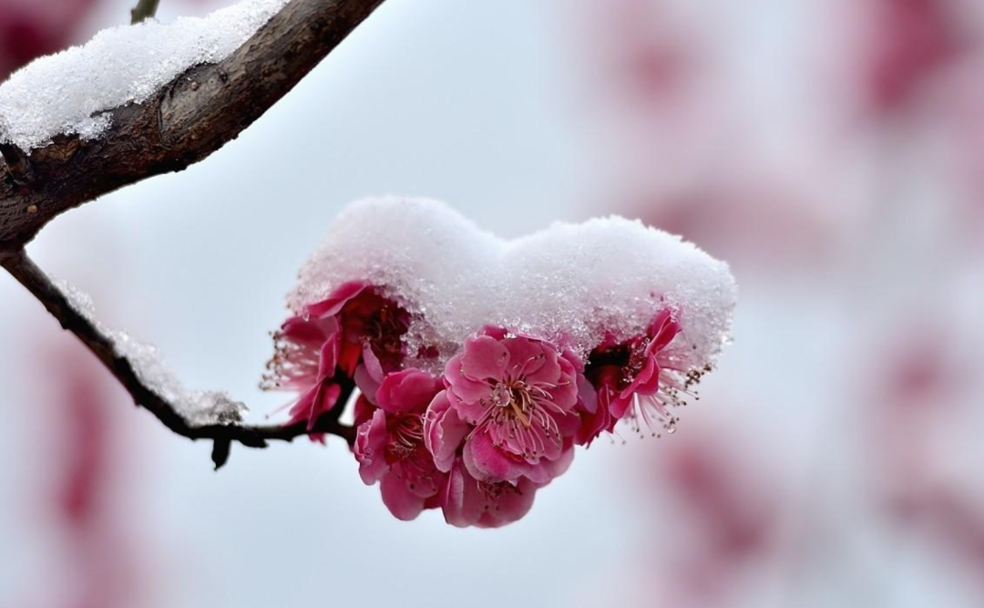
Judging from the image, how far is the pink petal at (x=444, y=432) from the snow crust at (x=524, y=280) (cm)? About 3.1 centimetres.
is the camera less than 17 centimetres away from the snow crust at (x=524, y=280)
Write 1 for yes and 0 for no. 0
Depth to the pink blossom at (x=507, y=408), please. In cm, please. Somewhere near 24.8 centimetres.
